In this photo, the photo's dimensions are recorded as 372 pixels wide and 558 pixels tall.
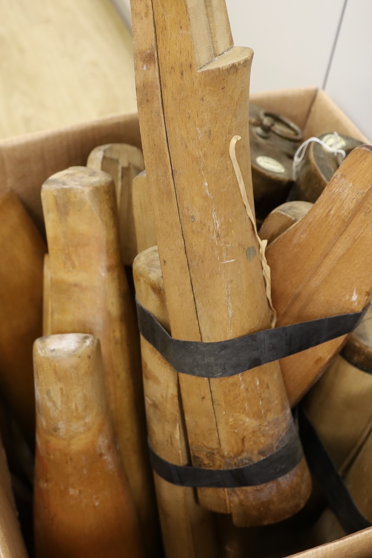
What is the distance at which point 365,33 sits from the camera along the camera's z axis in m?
0.77

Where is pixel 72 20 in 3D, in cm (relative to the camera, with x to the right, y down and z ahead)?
(-25, -57, 151)

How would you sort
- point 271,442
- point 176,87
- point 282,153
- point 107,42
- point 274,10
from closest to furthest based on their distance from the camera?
point 176,87
point 271,442
point 282,153
point 274,10
point 107,42

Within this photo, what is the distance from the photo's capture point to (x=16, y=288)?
0.72m

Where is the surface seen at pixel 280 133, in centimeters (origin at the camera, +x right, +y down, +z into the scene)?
(10, -16, 75)

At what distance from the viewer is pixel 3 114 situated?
130cm

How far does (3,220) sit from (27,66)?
31.4 inches

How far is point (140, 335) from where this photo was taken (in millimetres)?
635

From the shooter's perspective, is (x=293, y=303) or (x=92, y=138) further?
(x=92, y=138)

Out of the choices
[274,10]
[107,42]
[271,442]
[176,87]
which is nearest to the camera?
[176,87]

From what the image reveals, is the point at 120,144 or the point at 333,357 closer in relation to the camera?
the point at 333,357

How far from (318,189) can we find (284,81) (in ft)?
1.23

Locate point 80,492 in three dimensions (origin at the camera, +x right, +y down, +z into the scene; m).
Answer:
(-0.09, 0.18, 0.58)

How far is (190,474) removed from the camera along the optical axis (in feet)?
1.97

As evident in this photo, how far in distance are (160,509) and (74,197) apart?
0.31m

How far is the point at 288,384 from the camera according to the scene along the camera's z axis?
24.6 inches

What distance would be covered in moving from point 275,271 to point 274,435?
0.14 meters

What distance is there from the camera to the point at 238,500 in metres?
0.59

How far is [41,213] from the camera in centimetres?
79

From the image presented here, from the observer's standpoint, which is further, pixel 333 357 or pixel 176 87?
pixel 333 357

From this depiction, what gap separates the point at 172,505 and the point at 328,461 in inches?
6.1

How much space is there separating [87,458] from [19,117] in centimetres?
89

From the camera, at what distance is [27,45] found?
144cm
